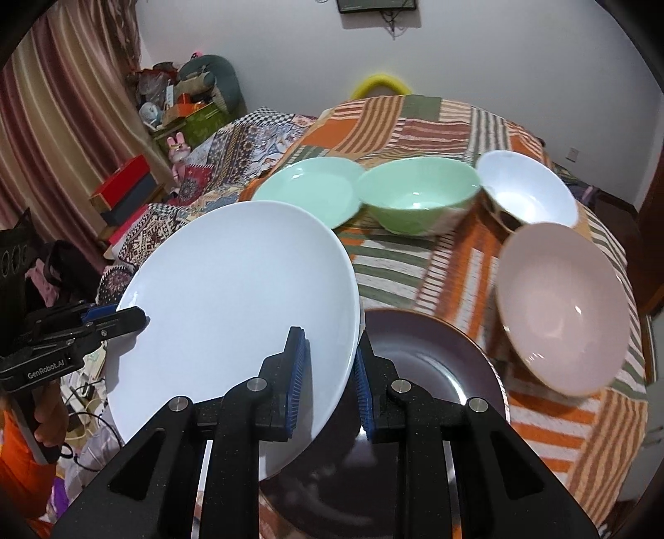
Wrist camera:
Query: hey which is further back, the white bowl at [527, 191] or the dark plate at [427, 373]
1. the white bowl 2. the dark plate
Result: 1
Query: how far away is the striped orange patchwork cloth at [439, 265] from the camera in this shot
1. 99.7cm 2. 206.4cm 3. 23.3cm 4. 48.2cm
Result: 3
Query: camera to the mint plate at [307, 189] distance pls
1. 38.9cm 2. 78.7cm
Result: 1
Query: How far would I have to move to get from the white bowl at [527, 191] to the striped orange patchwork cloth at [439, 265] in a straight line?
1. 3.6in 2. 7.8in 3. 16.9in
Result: 2
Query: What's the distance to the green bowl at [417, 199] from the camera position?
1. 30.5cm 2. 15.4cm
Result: 1
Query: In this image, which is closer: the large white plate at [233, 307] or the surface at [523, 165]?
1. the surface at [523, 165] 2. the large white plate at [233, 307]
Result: 2
